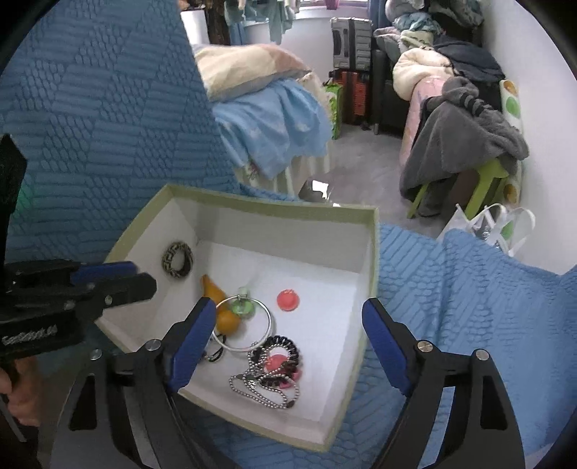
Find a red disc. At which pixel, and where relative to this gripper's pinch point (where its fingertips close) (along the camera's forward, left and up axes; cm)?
(288, 299), offset (11.3, -0.2, -2.9)

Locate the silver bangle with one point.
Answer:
(242, 323)

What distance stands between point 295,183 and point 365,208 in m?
0.580

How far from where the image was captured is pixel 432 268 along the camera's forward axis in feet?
0.796

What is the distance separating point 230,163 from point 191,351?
32.1 centimetres

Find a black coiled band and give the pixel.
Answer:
(275,355)

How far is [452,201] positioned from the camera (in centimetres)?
81.7

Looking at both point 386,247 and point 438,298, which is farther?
point 386,247

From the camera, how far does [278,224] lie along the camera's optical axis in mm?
218

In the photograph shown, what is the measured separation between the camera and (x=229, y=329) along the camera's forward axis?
0.722ft

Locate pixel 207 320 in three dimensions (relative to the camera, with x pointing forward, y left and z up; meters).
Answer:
(0.098, 0.038, -0.039)

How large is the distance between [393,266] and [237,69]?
16.44 inches

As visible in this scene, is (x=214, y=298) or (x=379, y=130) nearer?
(x=214, y=298)

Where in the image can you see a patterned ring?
[177,259]

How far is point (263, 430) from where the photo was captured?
86mm

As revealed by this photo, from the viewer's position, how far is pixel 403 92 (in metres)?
0.823

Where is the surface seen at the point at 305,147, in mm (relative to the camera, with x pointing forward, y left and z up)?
(573, -53, 257)

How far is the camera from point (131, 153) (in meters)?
0.189

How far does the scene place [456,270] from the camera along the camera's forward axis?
231mm

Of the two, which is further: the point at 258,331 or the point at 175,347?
the point at 258,331

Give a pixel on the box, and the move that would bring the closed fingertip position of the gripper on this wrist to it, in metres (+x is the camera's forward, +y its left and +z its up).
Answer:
(273, 210), offset (0.071, 0.012, 0.064)

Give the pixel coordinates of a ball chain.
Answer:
[260, 391]

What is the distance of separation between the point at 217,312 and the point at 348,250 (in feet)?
0.507
